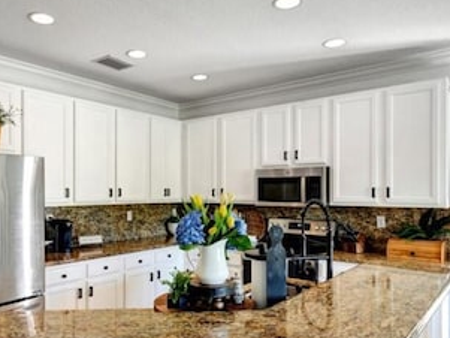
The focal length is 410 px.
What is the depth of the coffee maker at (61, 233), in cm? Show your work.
Edge pixels: (59, 218), (59, 252)
Physical span ≈ 32.2 cm
Span in the image = 252 - 218 = 34 px
Depth = focal length * physical span / span in the image = 410 * 32.2 / 34 = 388.3 cm
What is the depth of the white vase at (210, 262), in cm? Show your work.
Edge pixels: (216, 241), (216, 286)
Physical span ≈ 21.2 cm
Span in the image = 286 - 241 = 45 px
Depth = focal length * physical span / span in the image = 410 * 21.2 / 45 = 193.2 cm
